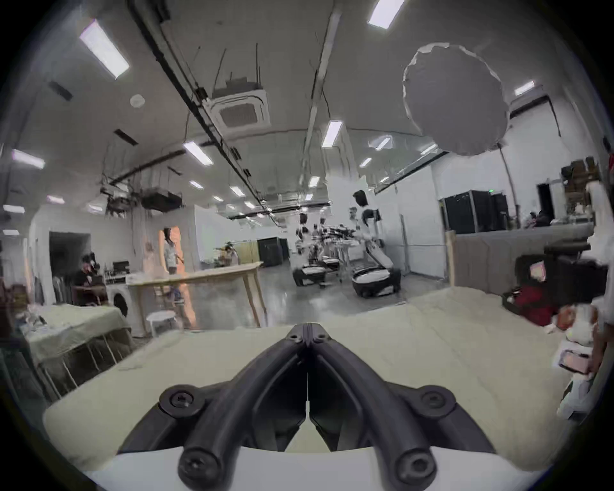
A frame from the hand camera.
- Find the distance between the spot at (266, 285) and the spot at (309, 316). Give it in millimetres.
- 2647 mm.
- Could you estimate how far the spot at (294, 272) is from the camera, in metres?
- 3.80 m.
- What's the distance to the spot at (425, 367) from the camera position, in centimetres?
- 40 cm.
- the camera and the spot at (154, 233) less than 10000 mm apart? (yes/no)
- Yes.
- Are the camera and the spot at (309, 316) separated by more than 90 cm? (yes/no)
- Yes.
